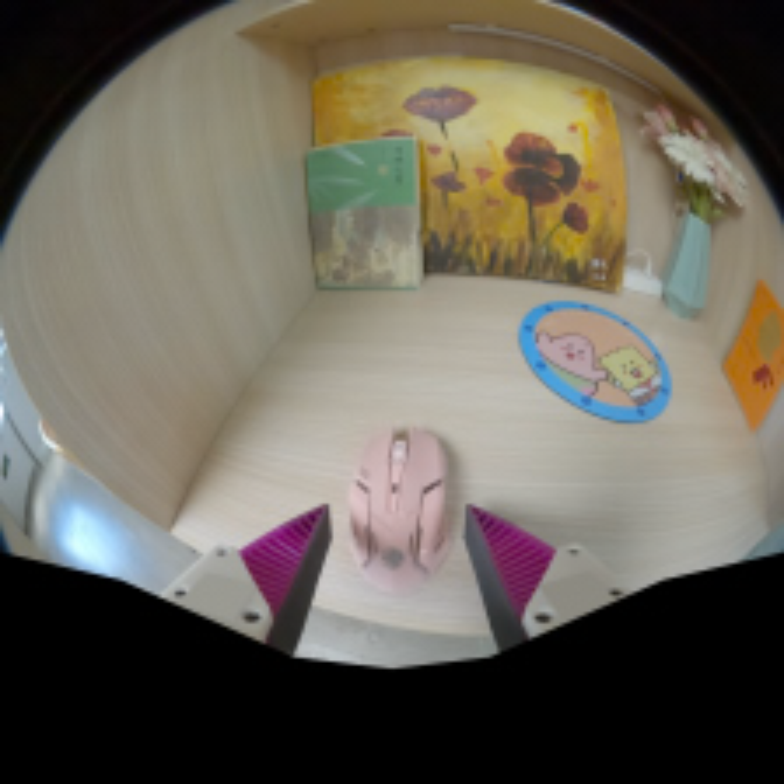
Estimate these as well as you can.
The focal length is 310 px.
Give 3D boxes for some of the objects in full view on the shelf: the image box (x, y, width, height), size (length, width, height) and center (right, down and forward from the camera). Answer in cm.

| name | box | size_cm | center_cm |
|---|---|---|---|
| pink computer mouse | [350, 427, 98, 168] | [11.8, 6.1, 4.0] | [0.5, 7.6, 19.8] |

